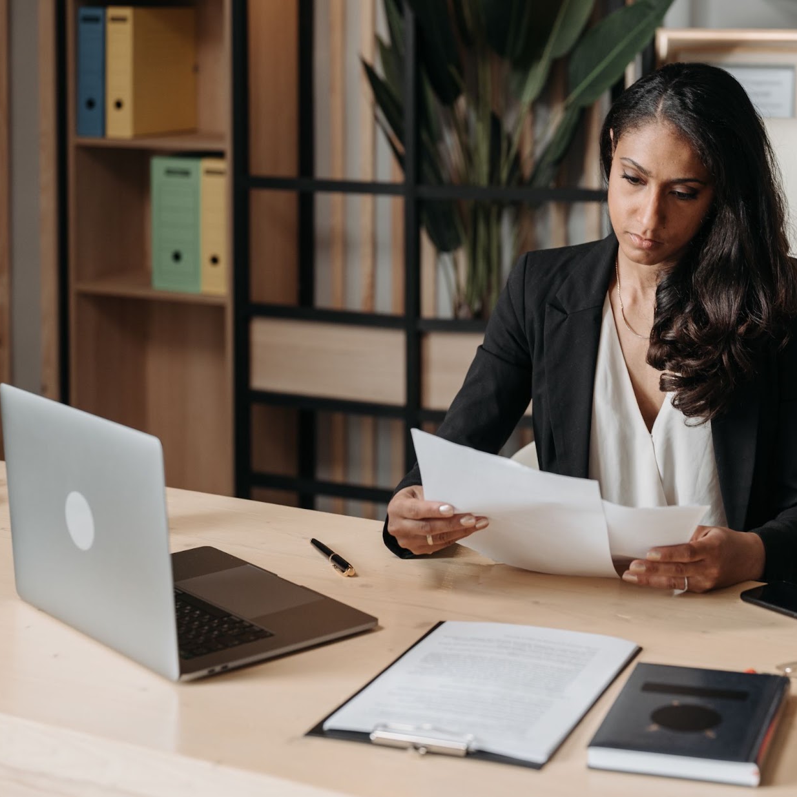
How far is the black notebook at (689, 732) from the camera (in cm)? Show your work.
Opposite edges: (607, 712), (775, 731)
Real span ≈ 13.8 cm
Span in pixels = √((775 - 607)² + (731 - 712)²) = 169 px
Focal length ≈ 1220 px
Distance = focal length · real span / span in pixels = 1220 · 13.8 / 169 = 99.6 cm
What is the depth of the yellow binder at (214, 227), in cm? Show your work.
Opposite edges: (214, 158), (214, 295)
Real span ≈ 35.4 cm
Span in pixels = 295 - 158 = 137 px
Distance = focal length · real span / span in pixels = 1220 · 35.4 / 137 = 315.2 cm
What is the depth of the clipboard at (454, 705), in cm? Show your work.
Opposite edges: (310, 734), (638, 648)
Real span ≈ 27.4 cm
Span in pixels = √((638 - 310)² + (734 - 648)²) = 339 px
Distance = focal length · real span / span in pixels = 1220 · 27.4 / 339 = 98.6 cm
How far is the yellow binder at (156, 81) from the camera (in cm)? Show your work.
Opposite edges: (150, 7), (150, 135)
Real span ≈ 33.4 cm
Span in pixels = 135 - 7 = 128 px
Distance = focal length · real span / span in pixels = 1220 · 33.4 / 128 = 318.3 cm
